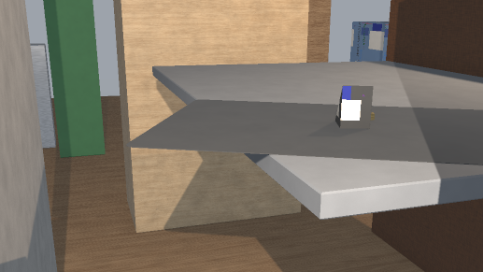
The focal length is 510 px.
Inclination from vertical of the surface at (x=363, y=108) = 0°
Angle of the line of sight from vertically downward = 76°
